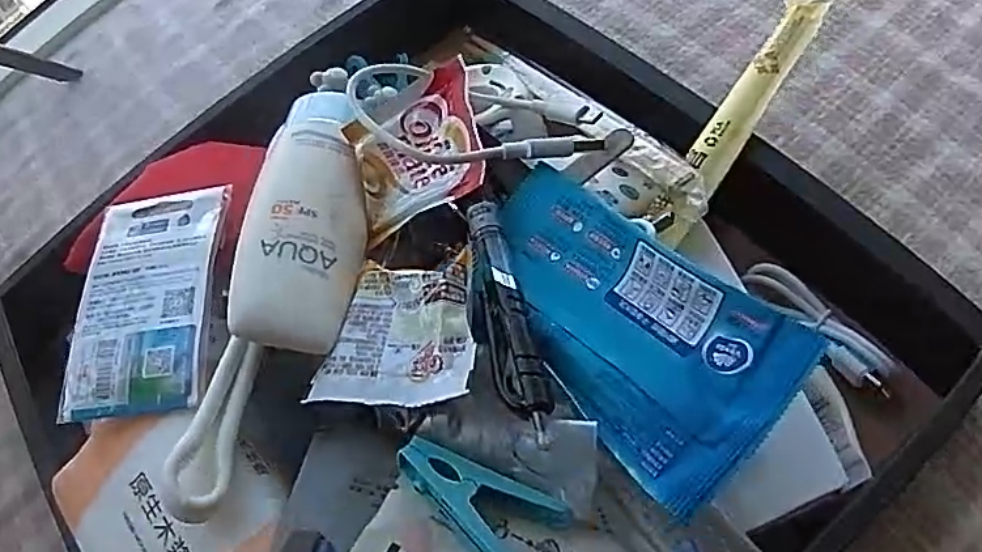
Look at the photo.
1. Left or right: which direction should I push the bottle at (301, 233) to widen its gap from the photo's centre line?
Left
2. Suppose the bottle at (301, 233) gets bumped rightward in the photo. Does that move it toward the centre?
Yes
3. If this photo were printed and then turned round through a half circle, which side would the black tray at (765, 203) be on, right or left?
Left
